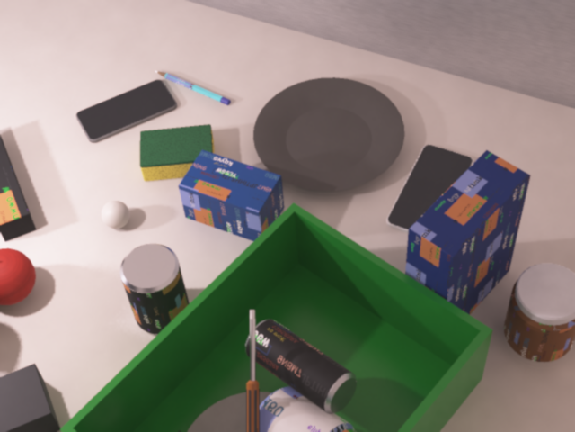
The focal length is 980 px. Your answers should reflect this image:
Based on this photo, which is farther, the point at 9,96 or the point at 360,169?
the point at 9,96

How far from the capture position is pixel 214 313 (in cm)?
121.5

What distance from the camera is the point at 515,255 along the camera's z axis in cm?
133.3

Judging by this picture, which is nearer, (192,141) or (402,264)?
(402,264)

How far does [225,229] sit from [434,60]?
1.448ft

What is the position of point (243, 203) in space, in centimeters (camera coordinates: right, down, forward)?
(-5.8, -1.6, 131.8)

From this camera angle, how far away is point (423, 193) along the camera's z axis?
1.395 meters

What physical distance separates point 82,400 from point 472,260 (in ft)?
1.689

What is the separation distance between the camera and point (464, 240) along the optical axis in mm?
1105

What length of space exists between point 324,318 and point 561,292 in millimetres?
304

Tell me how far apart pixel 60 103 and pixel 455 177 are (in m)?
0.629

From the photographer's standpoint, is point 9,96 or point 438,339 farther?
point 9,96

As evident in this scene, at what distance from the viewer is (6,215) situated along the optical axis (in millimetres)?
1371

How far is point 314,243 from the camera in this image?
1.268 m

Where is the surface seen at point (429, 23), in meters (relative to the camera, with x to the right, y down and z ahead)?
(0.215, -0.290, 1.484)

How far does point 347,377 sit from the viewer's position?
109.2cm

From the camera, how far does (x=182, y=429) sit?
47.32 inches
